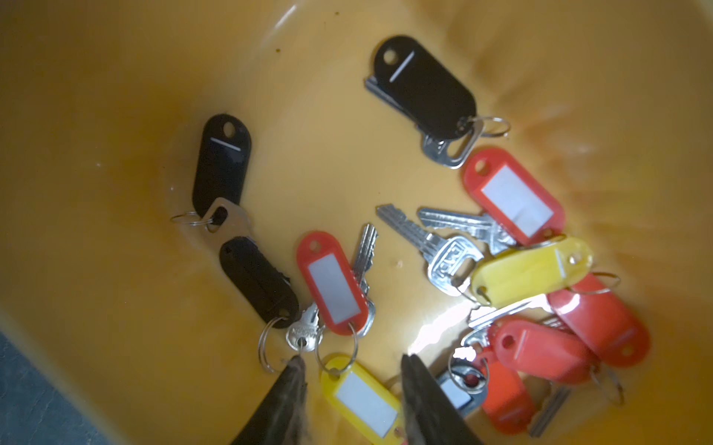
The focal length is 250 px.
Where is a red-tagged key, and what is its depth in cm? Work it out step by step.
Position in the image: (501, 186)
Edges: (471, 156), (551, 235)
Size in the image = √((551 - 471)² + (235 - 156)²) = 112 px
Actual size ≈ 4.8 cm
Depth = focal length × actual size / size in the image = 250 × 4.8 / 112 = 10.7 cm
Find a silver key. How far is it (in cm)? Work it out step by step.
Position in the image: (481, 227)
Edges: (428, 208), (515, 245)
Size in the image = √((515 - 428)² + (245 - 208)²) = 95 px
Actual size ≈ 4.2 cm
Depth = focal length × actual size / size in the image = 250 × 4.2 / 95 = 11.1 cm
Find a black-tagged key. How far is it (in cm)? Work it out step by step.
Position in the image: (414, 79)
Edges: (381, 45), (467, 132)
Size in the image = √((467 - 381)² + (132 - 45)²) = 122 px
Actual size ≈ 5.0 cm
Depth = focal length × actual size / size in the image = 250 × 5.0 / 122 = 10.2 cm
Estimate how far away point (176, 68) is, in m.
0.10
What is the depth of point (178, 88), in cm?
10.3
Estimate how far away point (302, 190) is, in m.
0.12
